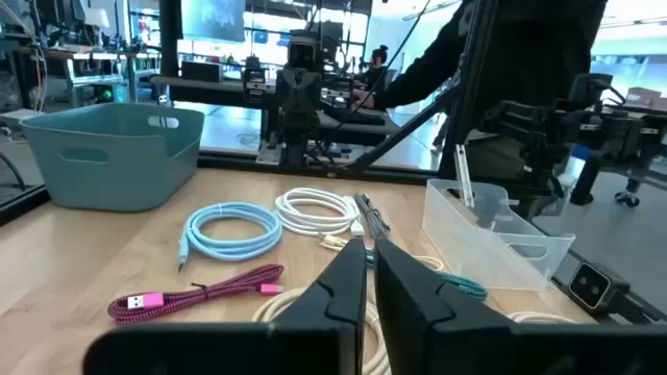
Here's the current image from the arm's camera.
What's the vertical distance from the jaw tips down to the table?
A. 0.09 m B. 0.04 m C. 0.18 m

C

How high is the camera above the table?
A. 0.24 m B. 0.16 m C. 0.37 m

A

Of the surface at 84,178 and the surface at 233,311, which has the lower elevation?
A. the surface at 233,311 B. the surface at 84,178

A

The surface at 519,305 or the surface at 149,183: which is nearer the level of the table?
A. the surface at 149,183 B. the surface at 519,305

B

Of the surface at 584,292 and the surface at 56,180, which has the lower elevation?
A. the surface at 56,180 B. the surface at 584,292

B

